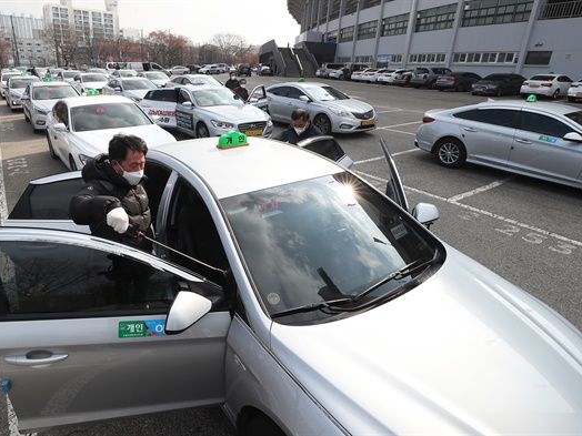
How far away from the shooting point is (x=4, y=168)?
8.23m

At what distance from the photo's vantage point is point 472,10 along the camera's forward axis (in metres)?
33.7

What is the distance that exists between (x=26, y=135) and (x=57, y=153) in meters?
4.91

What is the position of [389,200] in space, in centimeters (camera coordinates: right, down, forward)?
(74, -13, 283)

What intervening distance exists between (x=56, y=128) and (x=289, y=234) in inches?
274

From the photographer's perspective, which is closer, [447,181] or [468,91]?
[447,181]

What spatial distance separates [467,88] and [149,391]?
32.7 meters

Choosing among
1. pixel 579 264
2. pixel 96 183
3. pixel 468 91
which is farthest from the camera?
pixel 468 91

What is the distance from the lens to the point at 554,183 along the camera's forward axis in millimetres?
7302

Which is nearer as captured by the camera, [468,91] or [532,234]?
[532,234]

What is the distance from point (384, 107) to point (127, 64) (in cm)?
4074

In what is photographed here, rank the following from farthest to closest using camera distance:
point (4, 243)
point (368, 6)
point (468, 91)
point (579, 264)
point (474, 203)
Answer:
point (368, 6)
point (468, 91)
point (474, 203)
point (579, 264)
point (4, 243)

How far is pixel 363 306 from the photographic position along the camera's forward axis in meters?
1.95

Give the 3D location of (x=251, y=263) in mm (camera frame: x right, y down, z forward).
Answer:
(-213, 246, 2035)

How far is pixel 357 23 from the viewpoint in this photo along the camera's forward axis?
51.4 meters

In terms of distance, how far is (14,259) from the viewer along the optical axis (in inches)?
71.8

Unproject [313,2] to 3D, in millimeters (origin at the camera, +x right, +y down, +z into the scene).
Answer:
(4269, -40416, 70466)

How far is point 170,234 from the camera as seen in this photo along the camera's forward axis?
2.69 metres

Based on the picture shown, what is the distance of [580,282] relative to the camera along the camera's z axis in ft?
13.6

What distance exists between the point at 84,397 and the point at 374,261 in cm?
175

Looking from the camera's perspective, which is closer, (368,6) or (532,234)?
(532,234)

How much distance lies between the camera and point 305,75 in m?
51.7

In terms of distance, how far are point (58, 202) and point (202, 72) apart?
185 ft
